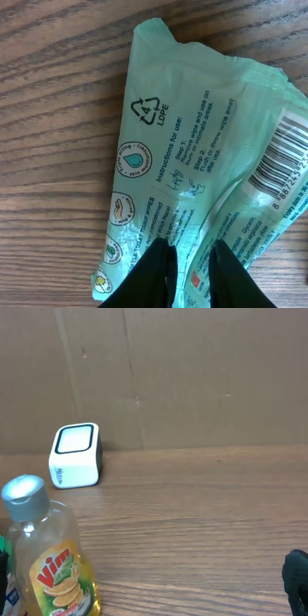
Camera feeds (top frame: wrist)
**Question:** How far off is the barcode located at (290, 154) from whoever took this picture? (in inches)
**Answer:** Maybe 3.4 in.

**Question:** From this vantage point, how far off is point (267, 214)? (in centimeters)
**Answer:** Roughly 9.4 cm.

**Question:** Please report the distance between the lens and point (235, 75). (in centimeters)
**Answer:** Close to 8.7 cm.

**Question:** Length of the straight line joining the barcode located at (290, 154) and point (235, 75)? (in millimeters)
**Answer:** Looks like 31 mm.

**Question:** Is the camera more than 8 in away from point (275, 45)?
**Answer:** no

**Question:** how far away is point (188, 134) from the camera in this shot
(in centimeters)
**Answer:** Point (188, 134) sits about 9.1 cm away.

